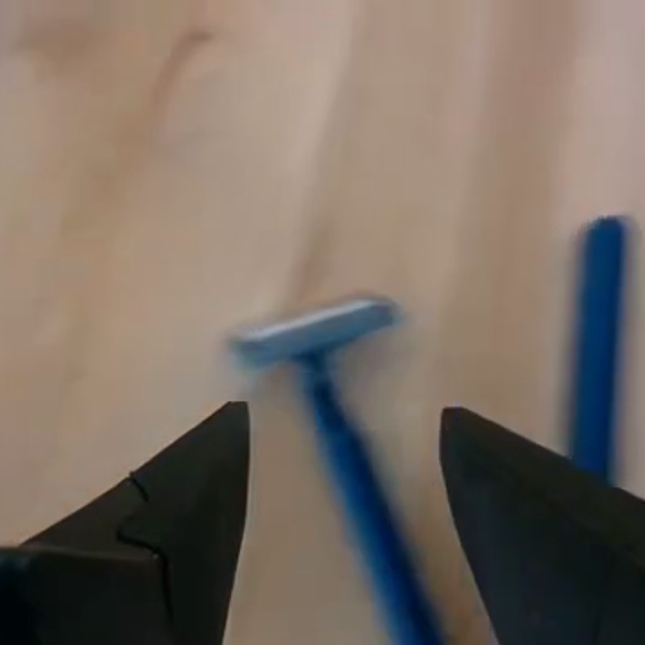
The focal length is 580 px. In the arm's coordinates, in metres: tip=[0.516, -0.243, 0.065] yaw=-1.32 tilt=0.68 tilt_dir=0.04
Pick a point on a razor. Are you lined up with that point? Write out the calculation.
Razor: at (332, 421)
Spot straight below the gripper: (309, 451)
Error right in the picture ≈ 0.006 m
Error up in the picture ≈ 0.007 m
Picture right, in the arm's axes = (cos(yaw), sin(yaw)) = (cos(-1.32), sin(-1.32)) = (0.248, -0.969)
Picture up, in the arm's axes = (-sin(yaw), cos(yaw)) = (0.969, 0.248)
Move = error right × picture right + error up × picture up = 0.006 × (0.248, -0.969) + 0.007 × (0.969, 0.248) = (0.008, -0.004) m
Goal = tip + move = (0.516, -0.243) + (0.008, -0.004) = (0.524, -0.247) m
Length of the move = √(0.008² + (-0.004)²) = 0.009 m
Lined up (within 0.02 m)? 0.009 < 0.02, so yes
